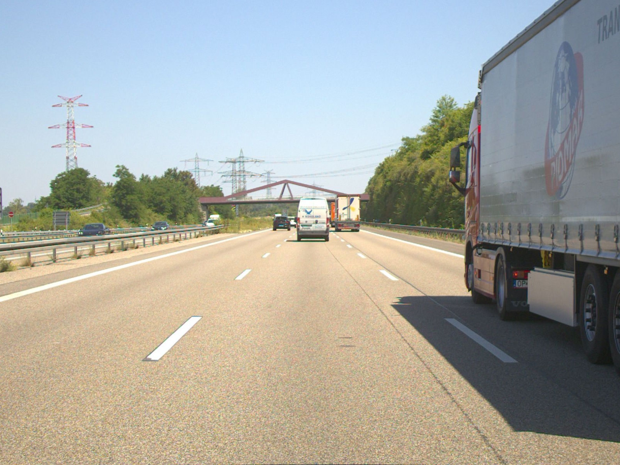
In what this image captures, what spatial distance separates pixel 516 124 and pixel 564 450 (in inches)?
431

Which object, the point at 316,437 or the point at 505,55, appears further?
the point at 505,55

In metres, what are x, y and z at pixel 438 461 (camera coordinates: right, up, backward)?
(0.81, -1.44, -8.40)

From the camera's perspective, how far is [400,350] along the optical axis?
1531cm

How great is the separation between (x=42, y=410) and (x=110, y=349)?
4743 millimetres

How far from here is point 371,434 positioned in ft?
31.0

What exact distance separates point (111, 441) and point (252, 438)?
3.15 feet

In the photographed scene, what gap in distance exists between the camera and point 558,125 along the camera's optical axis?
16041 millimetres

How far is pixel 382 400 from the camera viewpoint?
36.6 ft

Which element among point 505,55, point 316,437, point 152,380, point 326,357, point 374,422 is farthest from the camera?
point 505,55

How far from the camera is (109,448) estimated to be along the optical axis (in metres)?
8.75

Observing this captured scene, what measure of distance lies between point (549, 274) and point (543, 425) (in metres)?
7.77

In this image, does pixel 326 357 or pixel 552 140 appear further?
pixel 552 140

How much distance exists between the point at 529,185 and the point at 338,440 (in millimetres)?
9484

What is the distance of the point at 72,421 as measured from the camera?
10096mm

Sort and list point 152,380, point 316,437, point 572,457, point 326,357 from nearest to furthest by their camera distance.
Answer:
point 572,457
point 316,437
point 152,380
point 326,357

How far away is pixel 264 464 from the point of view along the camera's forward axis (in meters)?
8.27

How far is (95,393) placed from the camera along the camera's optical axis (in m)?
11.5

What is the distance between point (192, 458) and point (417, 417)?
228cm

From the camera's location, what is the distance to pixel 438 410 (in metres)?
10.6

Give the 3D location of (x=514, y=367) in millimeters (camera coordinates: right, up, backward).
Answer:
(2090, -1375, -13551)

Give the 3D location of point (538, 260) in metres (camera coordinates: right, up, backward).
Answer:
(3.10, -0.39, -17.97)

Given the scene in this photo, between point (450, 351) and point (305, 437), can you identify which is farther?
point (450, 351)
